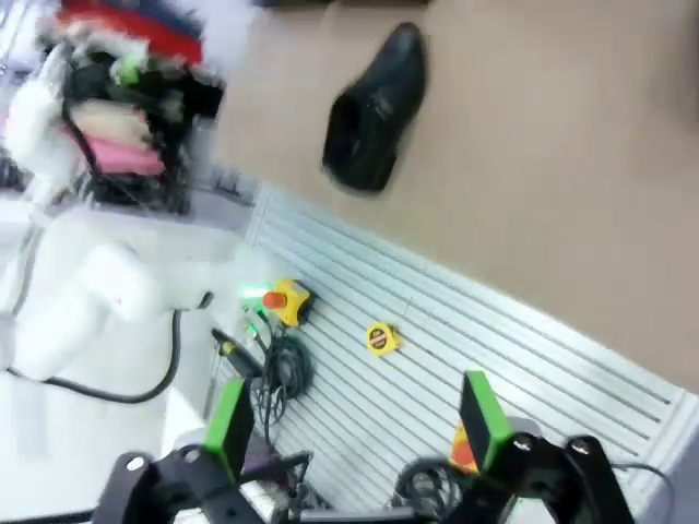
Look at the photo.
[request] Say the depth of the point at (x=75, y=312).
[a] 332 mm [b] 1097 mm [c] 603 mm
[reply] c
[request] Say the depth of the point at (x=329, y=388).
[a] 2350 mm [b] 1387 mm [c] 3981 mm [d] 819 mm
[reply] d
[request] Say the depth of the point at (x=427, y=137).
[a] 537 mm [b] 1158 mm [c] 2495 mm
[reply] a
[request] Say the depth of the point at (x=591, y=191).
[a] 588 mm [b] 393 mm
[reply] b
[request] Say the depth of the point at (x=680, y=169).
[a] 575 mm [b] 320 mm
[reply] b
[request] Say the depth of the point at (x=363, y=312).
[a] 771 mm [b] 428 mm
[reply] a
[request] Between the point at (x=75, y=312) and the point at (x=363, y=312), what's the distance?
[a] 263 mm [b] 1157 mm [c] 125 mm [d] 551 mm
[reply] d
